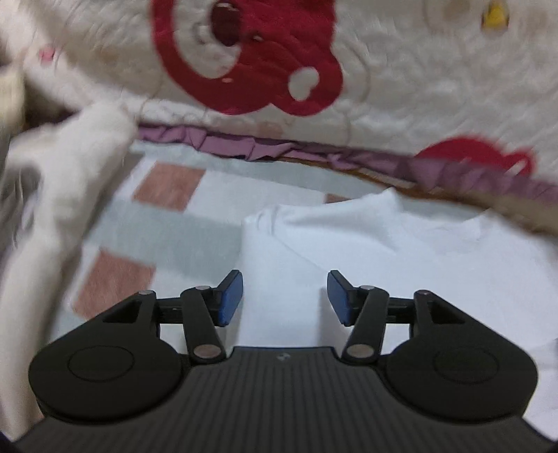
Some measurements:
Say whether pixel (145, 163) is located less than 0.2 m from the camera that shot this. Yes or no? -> no
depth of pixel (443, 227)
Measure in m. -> 0.264
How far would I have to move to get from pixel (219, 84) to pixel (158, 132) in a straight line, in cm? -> 11.2
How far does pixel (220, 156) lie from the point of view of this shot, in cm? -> 29.8
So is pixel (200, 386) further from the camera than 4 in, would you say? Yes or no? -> no
